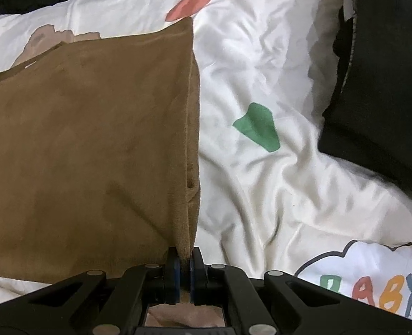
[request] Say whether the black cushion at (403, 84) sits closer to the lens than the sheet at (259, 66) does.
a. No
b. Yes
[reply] b.
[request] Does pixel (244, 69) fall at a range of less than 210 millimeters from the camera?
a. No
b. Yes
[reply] a.
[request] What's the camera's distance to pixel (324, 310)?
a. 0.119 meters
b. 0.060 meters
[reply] b.
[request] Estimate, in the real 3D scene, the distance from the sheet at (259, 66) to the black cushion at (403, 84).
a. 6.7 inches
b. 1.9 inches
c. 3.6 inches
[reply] a.
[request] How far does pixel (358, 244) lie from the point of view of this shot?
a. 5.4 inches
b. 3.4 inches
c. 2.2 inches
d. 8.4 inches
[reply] d.
